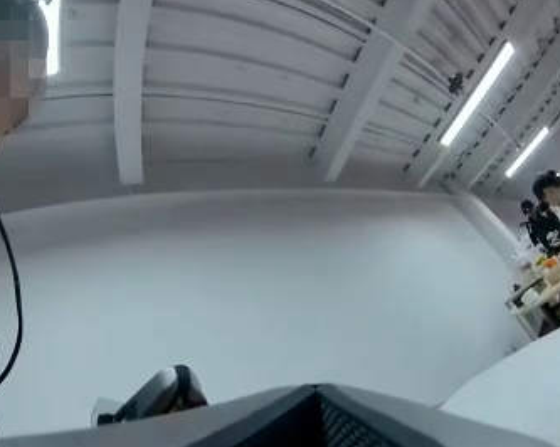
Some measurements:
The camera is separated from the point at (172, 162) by 6.6ft.
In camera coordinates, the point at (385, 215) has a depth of 8.7ft.
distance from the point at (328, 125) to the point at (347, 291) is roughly 5.1ft
